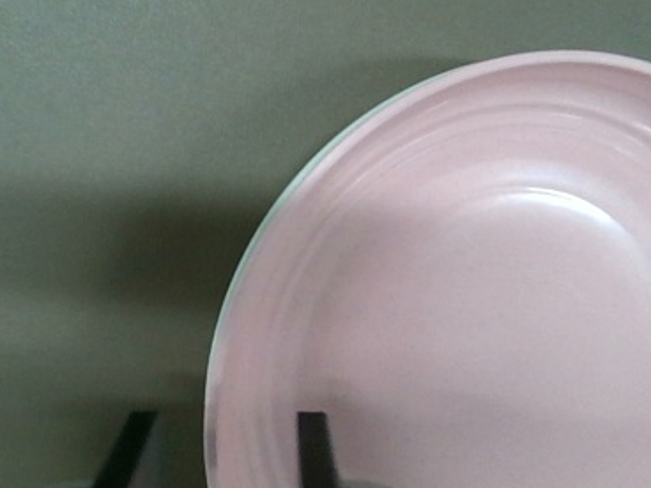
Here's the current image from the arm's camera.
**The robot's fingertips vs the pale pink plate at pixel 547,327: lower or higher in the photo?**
Lower.

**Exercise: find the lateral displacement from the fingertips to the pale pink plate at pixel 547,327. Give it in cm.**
Right by 9.9 centimeters.

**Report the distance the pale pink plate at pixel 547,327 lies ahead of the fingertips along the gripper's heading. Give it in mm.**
56 millimeters.

